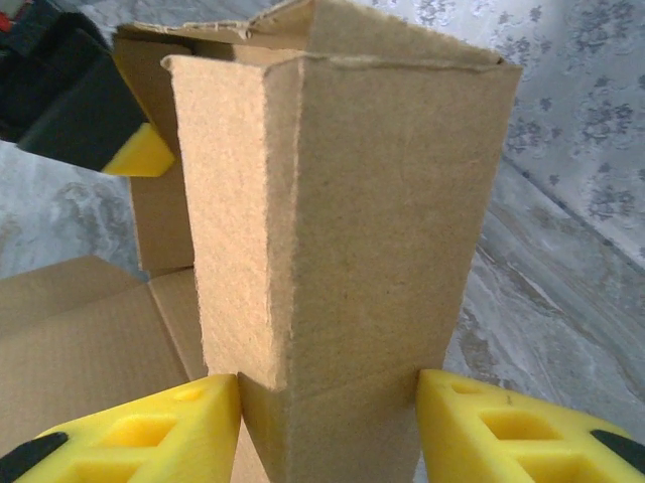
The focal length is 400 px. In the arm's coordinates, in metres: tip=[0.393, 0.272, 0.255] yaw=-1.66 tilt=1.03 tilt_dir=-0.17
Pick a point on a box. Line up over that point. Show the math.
Box: at (341, 126)
Going straight down, the gripper lands at: (328, 390)
Error right in the picture ≈ -0.005 m, after correcting for the viewing angle (in raw pixels, the point is right of the landing spot)
Error up in the picture ≈ 0.023 m
Picture right, in the arm's axes = (cos(yaw), sin(yaw)) = (cos(-1.66), sin(-1.66)) = (-0.089, -0.996)
Picture up, in the arm's axes = (-sin(yaw), cos(yaw)) = (0.996, -0.089)
Move = error right × picture right + error up × picture up = -0.005 × (-0.089, -0.996) + 0.023 × (0.996, -0.089) = (0.023, 0.003) m
New position = tip + move = (0.393, 0.272) + (0.023, 0.003) = (0.416, 0.275) m
Distance to move = √(0.023² + 0.003²) = 0.023 m
Lined up to begin with (within 0.02 m)? 0.023 ≥ 0.02, so no
